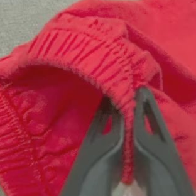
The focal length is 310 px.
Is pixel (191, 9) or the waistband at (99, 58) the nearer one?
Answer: It's the waistband at (99, 58).
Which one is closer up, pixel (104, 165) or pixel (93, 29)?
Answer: That would be pixel (104, 165).
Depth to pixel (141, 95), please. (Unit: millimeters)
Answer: 95 millimeters or so.
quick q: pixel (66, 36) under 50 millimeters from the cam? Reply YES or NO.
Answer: NO.
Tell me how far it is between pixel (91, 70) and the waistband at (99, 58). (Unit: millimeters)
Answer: Around 5 millimeters, point to point.
